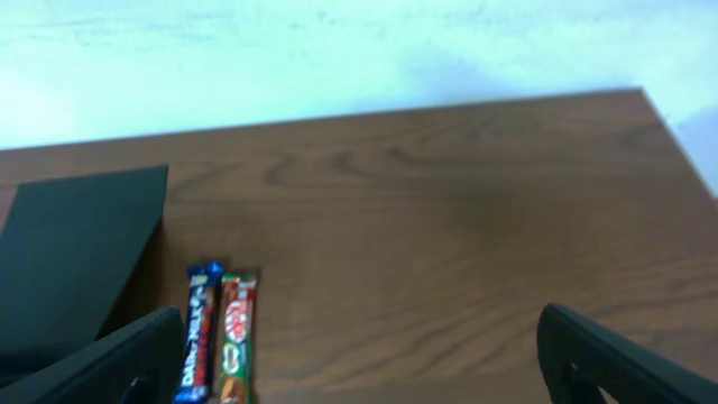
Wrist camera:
Sideways adjustment for the dark blue packet in inches? Round it.
7 to the left

Along the gripper's forward direction, how far do the fingertips have left to the dark blue packet in inches? Round it.
10

